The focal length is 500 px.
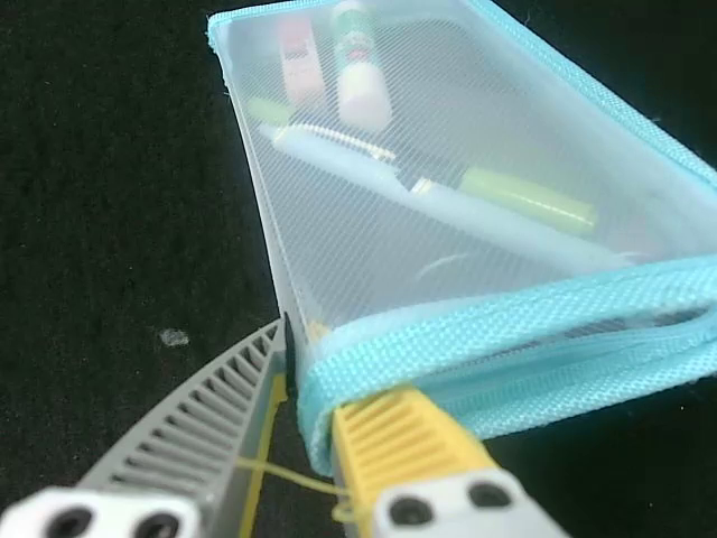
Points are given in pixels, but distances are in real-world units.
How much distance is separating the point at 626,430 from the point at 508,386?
140 millimetres

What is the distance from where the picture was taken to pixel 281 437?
250 millimetres

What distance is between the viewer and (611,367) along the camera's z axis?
131 millimetres

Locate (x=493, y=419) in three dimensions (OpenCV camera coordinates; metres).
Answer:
(0.034, 0.037, 0.126)

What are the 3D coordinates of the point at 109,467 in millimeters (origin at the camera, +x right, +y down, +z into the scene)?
(-41, 32, 84)

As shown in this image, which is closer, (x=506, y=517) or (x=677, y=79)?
(x=506, y=517)

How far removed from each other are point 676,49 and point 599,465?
229 millimetres

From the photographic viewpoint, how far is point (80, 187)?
296 millimetres

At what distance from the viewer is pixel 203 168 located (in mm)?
292

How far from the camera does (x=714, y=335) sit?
0.434 ft

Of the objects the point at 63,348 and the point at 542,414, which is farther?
the point at 63,348

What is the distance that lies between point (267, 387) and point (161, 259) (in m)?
0.191

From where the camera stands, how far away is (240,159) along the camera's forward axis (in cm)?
29.2

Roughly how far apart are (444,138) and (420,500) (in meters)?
0.186

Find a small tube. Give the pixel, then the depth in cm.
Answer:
(361, 67), 26.2 cm

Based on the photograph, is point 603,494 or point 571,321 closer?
point 571,321

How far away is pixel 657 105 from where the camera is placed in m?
0.275

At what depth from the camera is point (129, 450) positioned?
0.088 m
